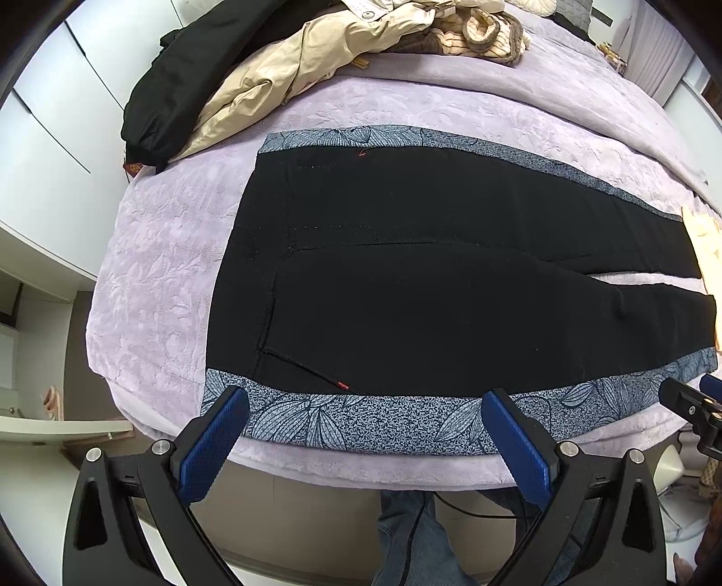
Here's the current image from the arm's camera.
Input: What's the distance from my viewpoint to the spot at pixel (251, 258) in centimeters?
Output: 26 centimeters
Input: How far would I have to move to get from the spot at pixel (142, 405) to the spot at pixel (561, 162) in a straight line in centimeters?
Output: 64 centimeters
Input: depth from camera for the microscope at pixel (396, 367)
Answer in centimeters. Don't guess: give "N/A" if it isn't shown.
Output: N/A
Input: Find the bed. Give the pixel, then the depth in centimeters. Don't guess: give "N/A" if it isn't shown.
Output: (158, 253), 30 centimeters
